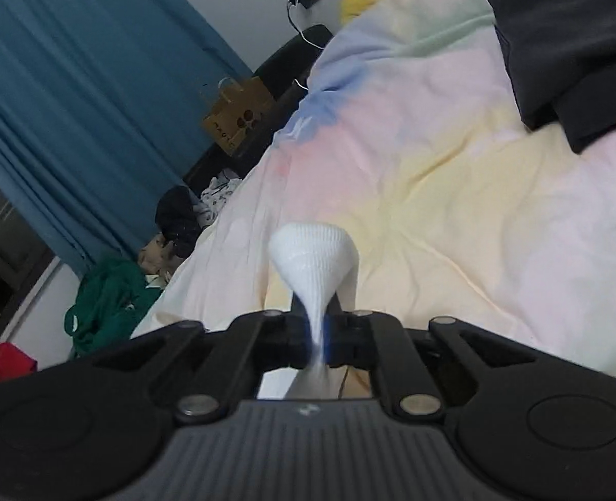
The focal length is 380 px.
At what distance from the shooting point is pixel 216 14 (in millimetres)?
1577

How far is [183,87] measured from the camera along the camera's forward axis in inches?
64.25

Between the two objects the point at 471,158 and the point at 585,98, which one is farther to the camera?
the point at 471,158

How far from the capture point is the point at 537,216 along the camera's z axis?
9.73 inches

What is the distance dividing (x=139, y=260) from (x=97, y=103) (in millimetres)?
720

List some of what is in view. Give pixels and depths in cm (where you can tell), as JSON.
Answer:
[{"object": "folded black garment", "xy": [611, 15], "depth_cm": 19.5}, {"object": "green garment", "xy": [109, 297], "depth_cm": 120.9}, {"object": "bedcover", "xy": [457, 194], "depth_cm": 32.1}, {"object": "brown paper bag", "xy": [237, 118], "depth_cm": 150.8}, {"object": "white sock", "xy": [314, 256]}]

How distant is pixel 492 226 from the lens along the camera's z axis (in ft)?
0.90

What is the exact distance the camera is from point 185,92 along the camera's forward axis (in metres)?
1.64

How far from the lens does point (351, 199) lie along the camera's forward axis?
1.417ft

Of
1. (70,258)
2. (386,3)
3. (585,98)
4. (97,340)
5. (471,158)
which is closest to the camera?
(585,98)

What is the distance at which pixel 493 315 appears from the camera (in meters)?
0.23

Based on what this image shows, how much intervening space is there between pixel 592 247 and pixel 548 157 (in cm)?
10.2

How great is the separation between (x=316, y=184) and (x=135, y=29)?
1.60 meters

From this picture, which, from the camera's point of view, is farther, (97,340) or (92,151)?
(92,151)

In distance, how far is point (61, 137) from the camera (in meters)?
1.33

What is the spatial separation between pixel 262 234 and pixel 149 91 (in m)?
1.42

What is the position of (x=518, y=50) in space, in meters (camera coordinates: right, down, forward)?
(0.202, -0.185, 0.286)

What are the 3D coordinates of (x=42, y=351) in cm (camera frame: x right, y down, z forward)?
(-118.4, 48.7, 136.7)
